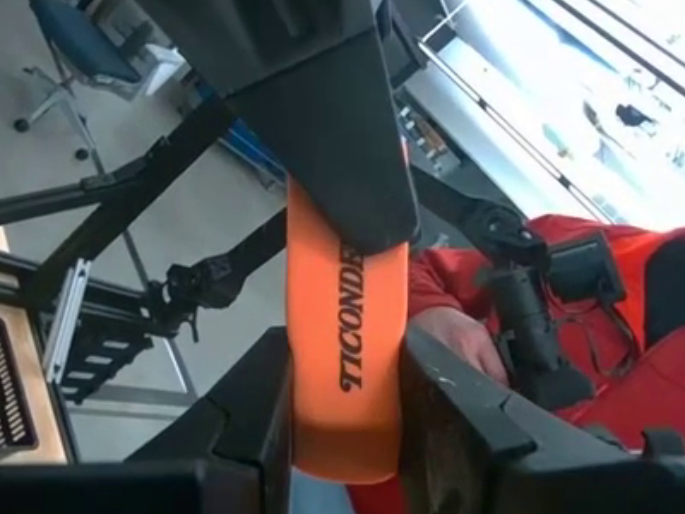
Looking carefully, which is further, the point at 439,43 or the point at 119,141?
the point at 439,43

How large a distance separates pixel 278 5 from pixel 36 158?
2832 millimetres

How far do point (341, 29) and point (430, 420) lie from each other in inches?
2.54

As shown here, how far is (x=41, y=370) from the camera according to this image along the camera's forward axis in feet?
2.066

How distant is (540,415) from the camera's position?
0.232ft

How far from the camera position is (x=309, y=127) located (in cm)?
9.7

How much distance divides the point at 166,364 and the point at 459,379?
2.370 metres

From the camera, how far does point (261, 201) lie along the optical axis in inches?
201.70

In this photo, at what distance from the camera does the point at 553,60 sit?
4.380m

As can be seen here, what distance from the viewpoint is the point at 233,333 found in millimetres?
2977

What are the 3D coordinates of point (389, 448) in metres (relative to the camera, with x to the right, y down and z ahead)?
(0.007, 0.030, 0.089)

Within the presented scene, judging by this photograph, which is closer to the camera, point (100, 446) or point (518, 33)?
point (100, 446)

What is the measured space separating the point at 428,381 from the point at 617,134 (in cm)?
470.0

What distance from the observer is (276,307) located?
375.5 centimetres

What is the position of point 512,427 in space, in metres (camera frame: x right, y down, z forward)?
(0.020, 0.020, 0.067)

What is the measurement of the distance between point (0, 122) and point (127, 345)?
2188mm

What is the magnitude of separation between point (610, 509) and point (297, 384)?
0.166 ft

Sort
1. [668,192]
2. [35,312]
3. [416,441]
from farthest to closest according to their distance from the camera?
[668,192]
[35,312]
[416,441]

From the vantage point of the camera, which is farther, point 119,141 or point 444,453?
point 119,141

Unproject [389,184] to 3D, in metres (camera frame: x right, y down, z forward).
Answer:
(0.008, -0.012, 0.096)

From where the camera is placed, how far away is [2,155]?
2300mm

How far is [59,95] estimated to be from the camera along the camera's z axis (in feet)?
9.087

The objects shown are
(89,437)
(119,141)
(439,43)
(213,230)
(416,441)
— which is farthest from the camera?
(439,43)
